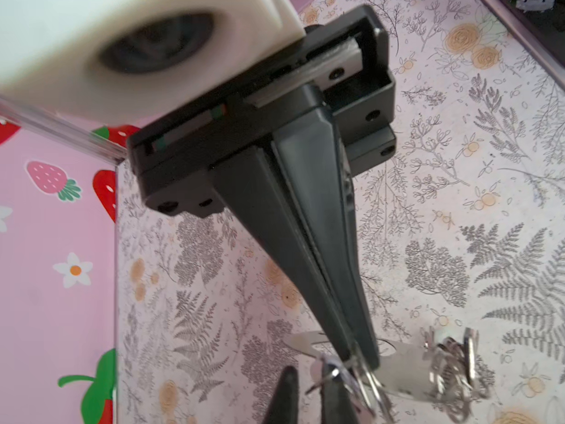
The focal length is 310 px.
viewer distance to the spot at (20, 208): 22.9 inches.
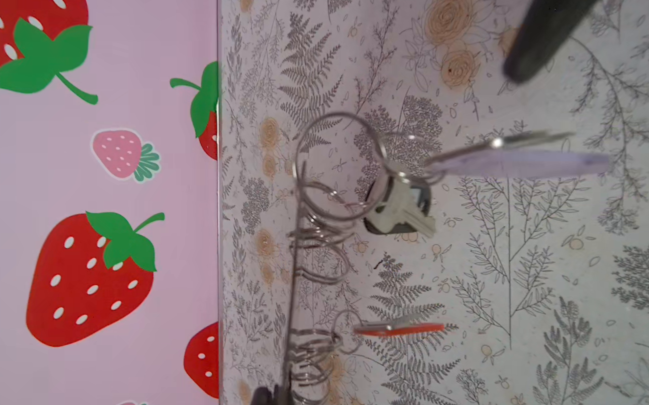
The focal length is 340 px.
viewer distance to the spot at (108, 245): 17.7 inches.
